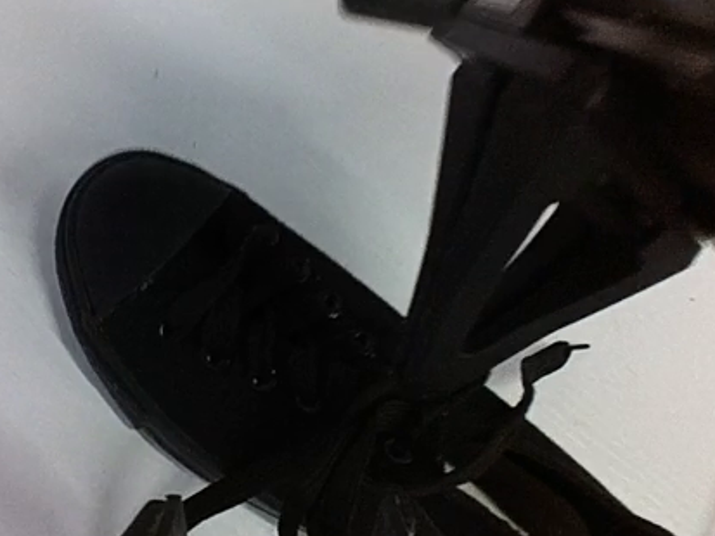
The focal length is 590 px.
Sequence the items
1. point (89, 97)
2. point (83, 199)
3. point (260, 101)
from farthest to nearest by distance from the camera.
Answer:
point (260, 101) > point (89, 97) > point (83, 199)

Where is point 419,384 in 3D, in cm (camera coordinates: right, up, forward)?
(1.6, -2.9, 14.6)

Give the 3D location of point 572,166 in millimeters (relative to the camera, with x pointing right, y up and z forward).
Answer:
(42, 19, 107)

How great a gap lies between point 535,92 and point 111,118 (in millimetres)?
211

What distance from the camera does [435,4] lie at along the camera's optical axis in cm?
8.7

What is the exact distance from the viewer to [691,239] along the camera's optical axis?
0.124 meters

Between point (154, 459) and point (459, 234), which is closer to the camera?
point (459, 234)

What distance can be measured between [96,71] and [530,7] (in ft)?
0.742

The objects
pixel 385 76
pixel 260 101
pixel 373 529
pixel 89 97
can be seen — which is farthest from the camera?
pixel 385 76

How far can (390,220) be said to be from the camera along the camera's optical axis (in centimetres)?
27.3

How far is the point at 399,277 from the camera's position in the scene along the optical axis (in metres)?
0.260

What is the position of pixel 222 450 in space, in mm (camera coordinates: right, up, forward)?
(-41, -58, 175)

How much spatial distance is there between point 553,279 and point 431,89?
21.0 centimetres

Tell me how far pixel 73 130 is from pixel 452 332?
202 millimetres

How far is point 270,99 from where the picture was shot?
0.937ft

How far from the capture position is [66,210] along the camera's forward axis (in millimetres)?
189

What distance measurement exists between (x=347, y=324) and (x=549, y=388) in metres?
0.121

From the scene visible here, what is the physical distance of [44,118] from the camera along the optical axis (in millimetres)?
242

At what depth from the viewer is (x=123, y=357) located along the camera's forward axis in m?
0.177

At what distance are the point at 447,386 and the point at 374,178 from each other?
0.501 feet

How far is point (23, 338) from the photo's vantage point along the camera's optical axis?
0.197 metres

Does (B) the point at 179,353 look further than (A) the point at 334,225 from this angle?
No

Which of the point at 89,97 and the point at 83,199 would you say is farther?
the point at 89,97
